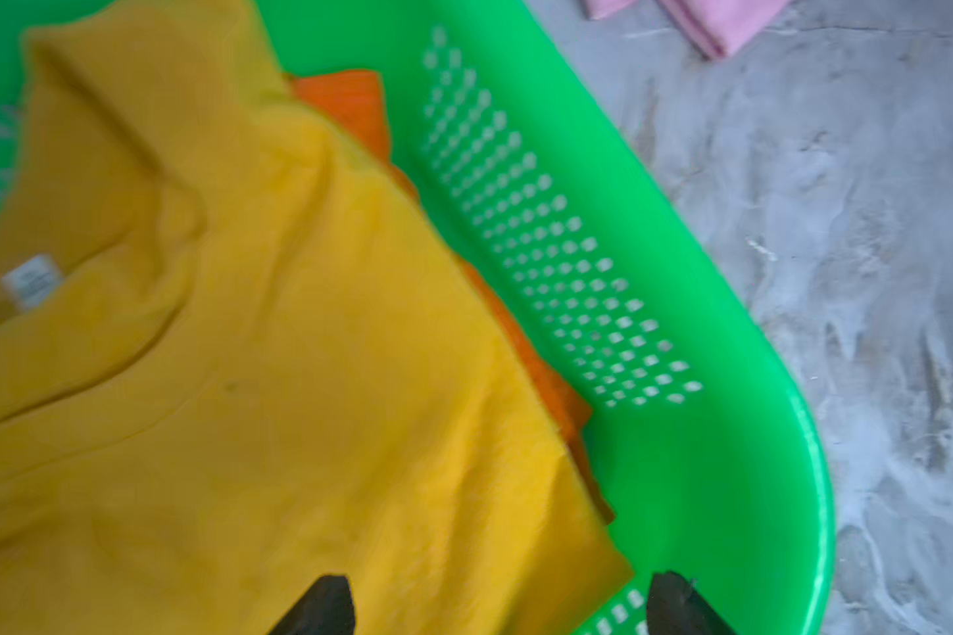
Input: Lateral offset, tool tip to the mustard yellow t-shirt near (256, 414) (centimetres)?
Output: 8.2 cm left
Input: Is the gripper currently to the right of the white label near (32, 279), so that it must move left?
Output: yes
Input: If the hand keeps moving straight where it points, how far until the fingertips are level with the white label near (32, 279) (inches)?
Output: 2.4 in
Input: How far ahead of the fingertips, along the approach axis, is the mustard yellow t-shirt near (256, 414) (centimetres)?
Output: 5.7 cm
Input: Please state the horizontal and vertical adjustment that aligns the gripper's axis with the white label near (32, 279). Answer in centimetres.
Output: 13.9 cm left and 4.5 cm up
